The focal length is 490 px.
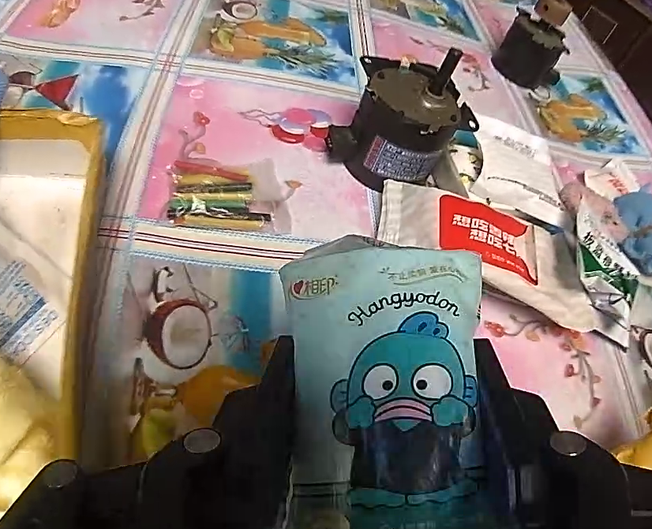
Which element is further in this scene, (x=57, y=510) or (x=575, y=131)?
(x=575, y=131)

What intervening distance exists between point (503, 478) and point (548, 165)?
0.29 meters

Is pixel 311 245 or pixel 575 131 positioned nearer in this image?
pixel 311 245

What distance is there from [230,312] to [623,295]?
0.712 feet

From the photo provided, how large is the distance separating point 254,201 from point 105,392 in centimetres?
12.7

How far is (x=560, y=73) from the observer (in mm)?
466

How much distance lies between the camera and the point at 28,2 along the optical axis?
298 millimetres

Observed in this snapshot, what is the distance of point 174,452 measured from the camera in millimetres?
78

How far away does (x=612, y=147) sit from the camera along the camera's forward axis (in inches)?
15.92

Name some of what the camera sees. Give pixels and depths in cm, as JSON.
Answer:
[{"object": "blue cartoon pouch", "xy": [384, 413], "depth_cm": 9.9}, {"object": "counter", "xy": [261, 52], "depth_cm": 33.8}, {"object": "yellow-rimmed tray", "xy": [87, 193], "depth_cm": 18.7}]

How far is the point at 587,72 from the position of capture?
0.47 meters

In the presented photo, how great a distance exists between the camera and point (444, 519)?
0.09 meters

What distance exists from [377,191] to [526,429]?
217mm

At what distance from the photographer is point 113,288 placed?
211 millimetres

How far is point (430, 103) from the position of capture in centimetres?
25.9

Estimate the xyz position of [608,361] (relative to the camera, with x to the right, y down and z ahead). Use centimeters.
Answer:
(17.5, 6.4, 26.4)

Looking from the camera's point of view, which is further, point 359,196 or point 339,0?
point 339,0

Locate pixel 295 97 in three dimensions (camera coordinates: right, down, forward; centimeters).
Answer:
(-2.2, -11.3, 31.8)
